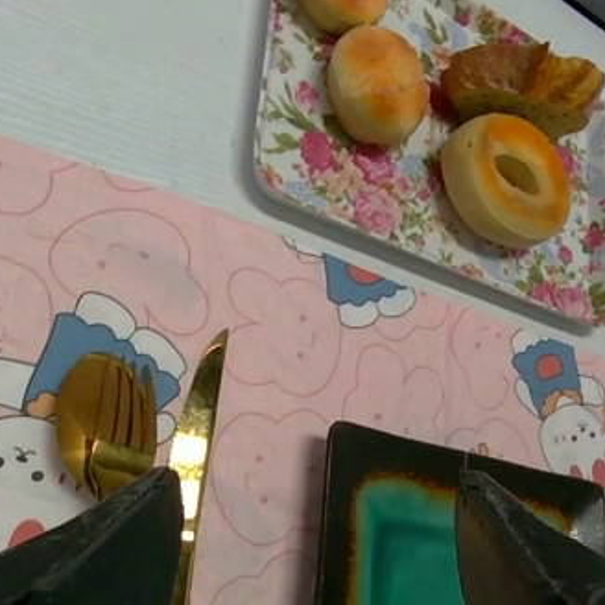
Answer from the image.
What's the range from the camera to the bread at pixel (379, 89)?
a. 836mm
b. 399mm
b.
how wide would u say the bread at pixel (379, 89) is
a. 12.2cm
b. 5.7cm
b.
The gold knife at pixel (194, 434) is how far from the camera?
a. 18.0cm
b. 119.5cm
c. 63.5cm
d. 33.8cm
d.
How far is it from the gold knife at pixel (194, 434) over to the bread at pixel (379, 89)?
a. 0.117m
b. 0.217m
b.
